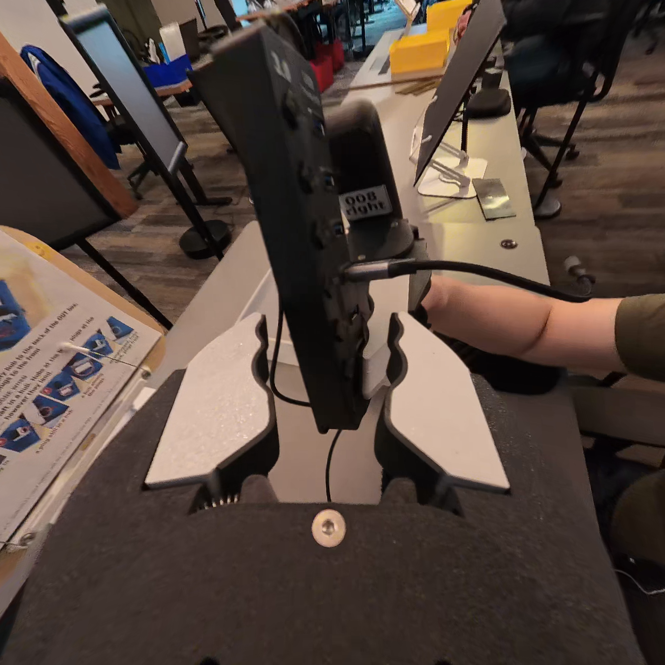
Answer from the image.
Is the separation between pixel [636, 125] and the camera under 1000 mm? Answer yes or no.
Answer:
no
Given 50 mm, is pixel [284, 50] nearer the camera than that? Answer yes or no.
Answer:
no
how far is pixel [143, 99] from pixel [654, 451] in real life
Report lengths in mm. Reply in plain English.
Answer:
Just about 1767 mm.
